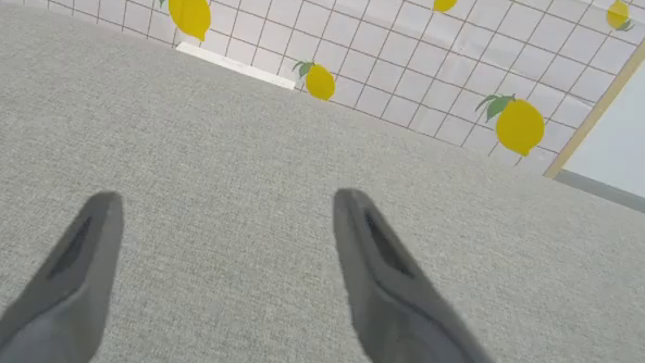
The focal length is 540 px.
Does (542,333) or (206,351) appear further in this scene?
(542,333)

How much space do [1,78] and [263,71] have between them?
0.652 metres

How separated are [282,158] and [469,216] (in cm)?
11.8

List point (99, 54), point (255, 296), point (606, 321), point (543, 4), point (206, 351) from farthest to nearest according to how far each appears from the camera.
point (543, 4), point (99, 54), point (606, 321), point (255, 296), point (206, 351)

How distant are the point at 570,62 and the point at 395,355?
918 millimetres

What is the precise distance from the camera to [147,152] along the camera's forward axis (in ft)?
0.924

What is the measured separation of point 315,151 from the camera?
1.132 ft

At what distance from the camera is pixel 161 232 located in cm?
23.9

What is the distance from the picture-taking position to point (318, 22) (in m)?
0.883

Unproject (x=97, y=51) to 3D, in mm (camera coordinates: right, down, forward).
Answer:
(-164, -97, 366)

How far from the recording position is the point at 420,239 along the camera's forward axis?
305mm

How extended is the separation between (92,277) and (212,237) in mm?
164

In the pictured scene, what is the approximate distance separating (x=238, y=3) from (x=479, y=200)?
0.636 m

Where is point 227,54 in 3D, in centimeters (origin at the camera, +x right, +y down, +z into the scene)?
(-16.4, -22.5, 91.8)

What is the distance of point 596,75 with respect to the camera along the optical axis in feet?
2.978

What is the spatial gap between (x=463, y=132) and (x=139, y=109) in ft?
2.453

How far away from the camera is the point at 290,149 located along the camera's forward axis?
336 millimetres

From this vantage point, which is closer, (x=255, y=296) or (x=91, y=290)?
(x=91, y=290)

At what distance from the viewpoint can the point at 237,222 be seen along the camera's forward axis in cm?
26.2

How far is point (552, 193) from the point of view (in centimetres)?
42.4

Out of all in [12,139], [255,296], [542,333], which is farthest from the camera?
[542,333]

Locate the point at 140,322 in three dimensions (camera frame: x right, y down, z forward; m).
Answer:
(-0.070, 0.056, 0.200)

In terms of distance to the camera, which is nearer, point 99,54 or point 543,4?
point 99,54
